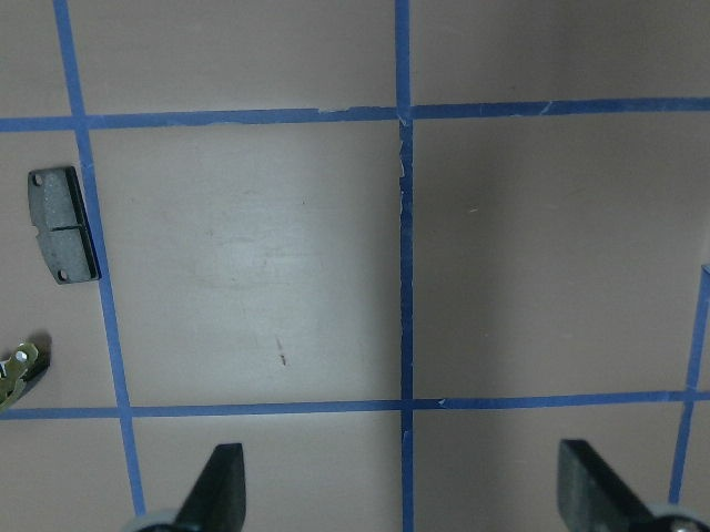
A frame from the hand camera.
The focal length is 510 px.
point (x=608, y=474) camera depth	122 millimeters.
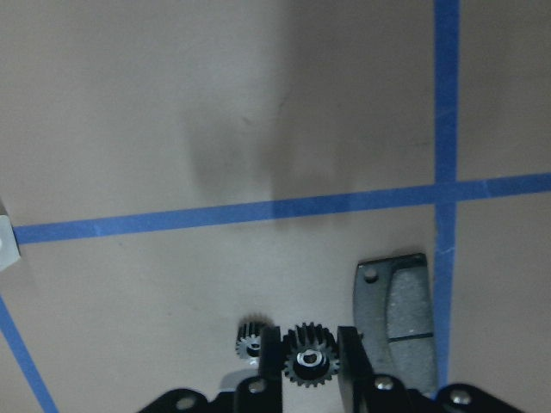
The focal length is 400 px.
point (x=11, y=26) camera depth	163 millimeters.
